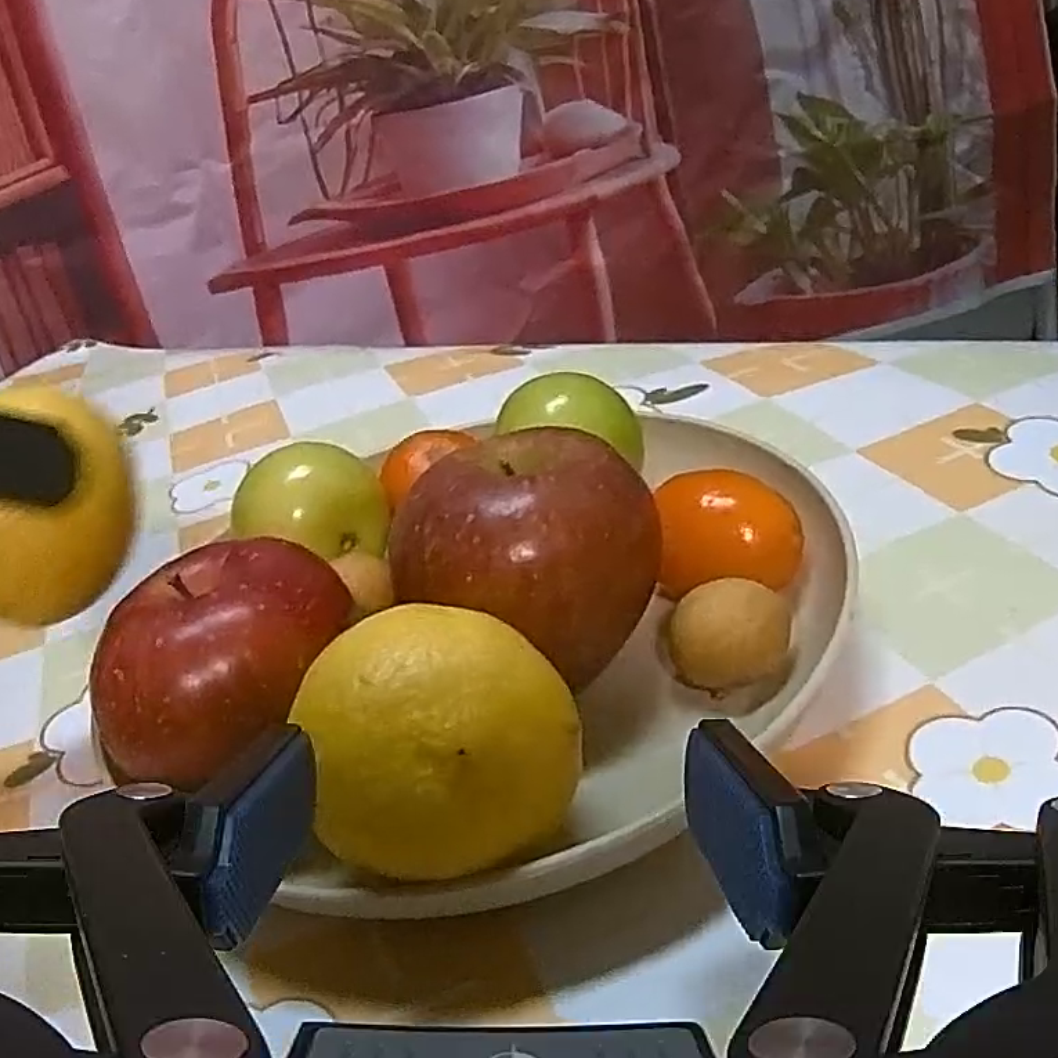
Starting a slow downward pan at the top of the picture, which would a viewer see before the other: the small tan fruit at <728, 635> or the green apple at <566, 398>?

The green apple.

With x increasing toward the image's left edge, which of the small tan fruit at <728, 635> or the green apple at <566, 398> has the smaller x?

The small tan fruit.

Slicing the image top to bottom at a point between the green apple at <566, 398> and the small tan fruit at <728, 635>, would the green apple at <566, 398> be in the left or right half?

Left.

